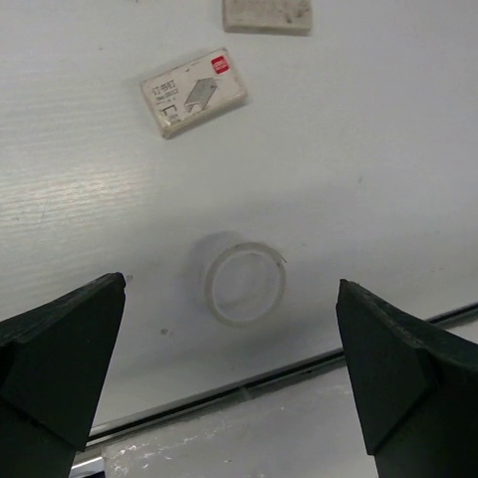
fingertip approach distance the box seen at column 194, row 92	12.0 centimetres
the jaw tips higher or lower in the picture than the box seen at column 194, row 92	Lower
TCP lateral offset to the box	Left by 2.2 centimetres
